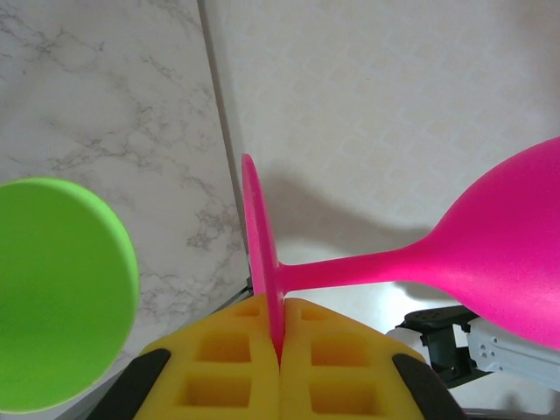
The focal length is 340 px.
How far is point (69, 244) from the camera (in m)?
0.150
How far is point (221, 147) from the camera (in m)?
0.640
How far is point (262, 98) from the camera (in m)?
0.684
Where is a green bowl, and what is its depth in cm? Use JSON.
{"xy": [68, 267], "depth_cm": 15.1}
